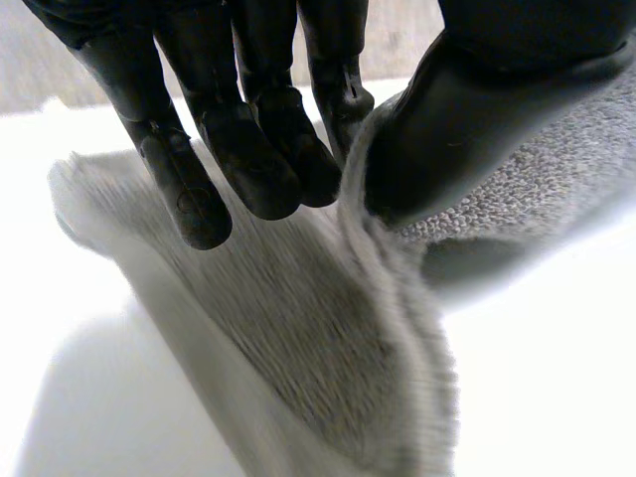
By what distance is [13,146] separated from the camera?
425mm

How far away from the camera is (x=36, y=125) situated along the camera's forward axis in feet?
1.651

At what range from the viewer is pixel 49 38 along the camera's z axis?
530mm

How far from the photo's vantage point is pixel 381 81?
75.0 cm

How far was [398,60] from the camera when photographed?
760 millimetres

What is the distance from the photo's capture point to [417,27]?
0.745 metres

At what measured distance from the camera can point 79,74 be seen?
0.562m

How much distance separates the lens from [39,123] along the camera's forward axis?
0.512 m

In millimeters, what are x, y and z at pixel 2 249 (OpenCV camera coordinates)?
(-205, 5, 250)

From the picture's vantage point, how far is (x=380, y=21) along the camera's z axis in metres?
0.709
